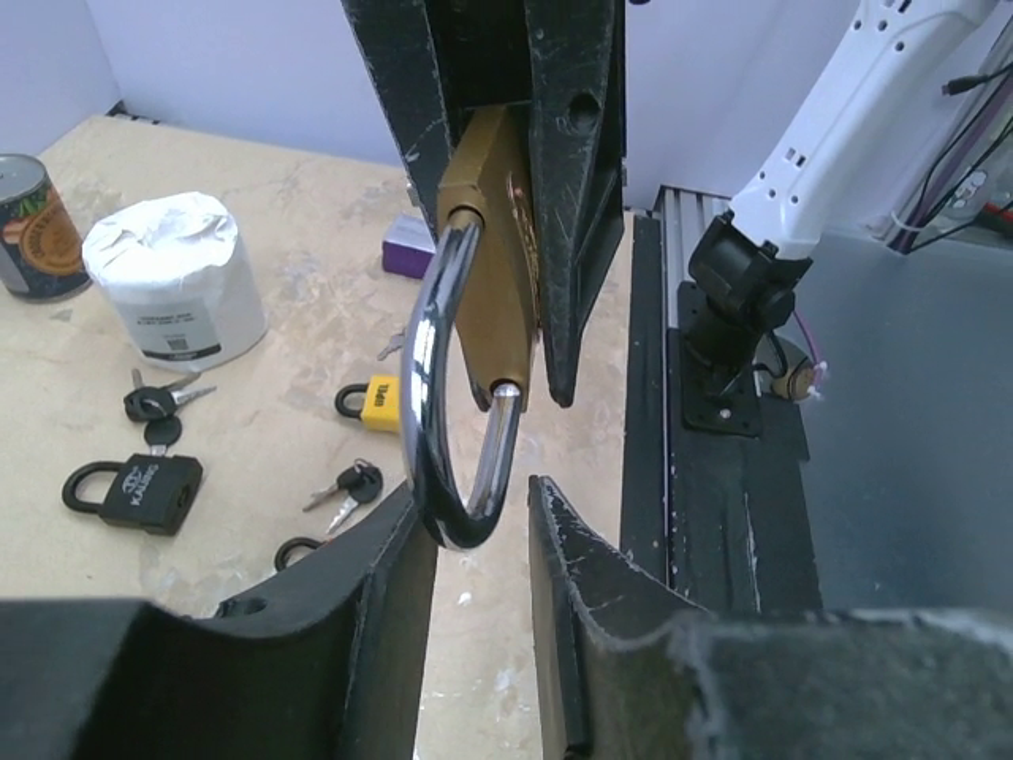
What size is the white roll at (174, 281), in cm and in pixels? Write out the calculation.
Actual size: about 14.2 cm
Opposite edges: (144, 201), (208, 368)
Apparent size = sqrt((208 - 144)^2 + (368 - 201)^2) = 179 px
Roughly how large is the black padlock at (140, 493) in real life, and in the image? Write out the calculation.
Actual size: about 9.3 cm
Opposite edges: (62, 491), (195, 496)
Apparent size = sqrt((195 - 62)^2 + (496 - 491)^2) = 133 px
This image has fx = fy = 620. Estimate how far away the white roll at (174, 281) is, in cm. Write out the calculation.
Depth = focal length * actual size / apparent size = 620 * 14.2 / 179 = 49.2 cm
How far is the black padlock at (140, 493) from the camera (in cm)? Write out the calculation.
Depth = focal length * actual size / apparent size = 620 * 9.3 / 133 = 43.4 cm
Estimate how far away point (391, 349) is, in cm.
57.8
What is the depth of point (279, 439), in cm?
50.0
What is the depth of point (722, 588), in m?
0.455
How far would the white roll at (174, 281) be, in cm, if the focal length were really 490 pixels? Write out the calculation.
Depth = focal length * actual size / apparent size = 490 * 14.2 / 179 = 38.9 cm
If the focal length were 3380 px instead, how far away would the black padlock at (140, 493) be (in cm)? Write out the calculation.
Depth = focal length * actual size / apparent size = 3380 * 9.3 / 133 = 236.3 cm
